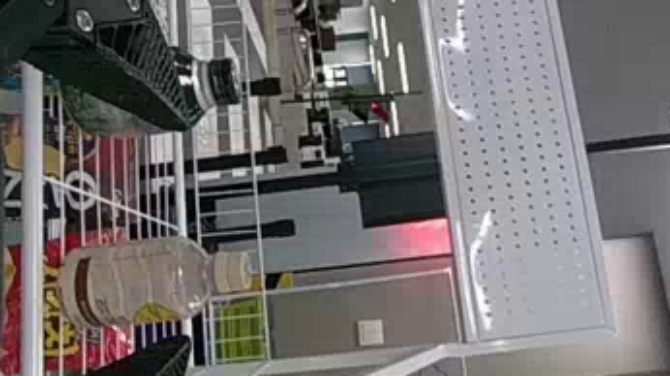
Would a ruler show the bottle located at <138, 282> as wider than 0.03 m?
Yes

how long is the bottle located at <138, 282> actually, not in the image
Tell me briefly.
0.132 m.

